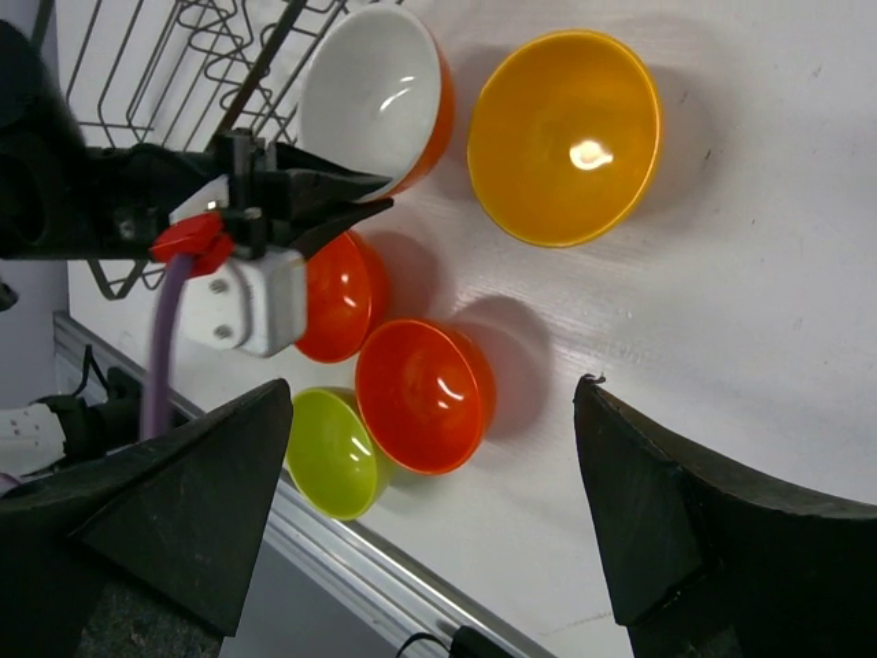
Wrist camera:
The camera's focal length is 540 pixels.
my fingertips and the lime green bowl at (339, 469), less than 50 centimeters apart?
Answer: Yes.
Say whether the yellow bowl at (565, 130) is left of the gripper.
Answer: No.
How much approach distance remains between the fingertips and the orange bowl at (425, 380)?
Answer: 5.9 inches.
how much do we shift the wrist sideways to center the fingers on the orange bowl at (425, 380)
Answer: Left by 0.6 inches.
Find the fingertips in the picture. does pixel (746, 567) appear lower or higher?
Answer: Lower.
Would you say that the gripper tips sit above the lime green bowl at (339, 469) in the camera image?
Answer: Yes.
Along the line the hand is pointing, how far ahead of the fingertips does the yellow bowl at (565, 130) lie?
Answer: 8.4 inches.
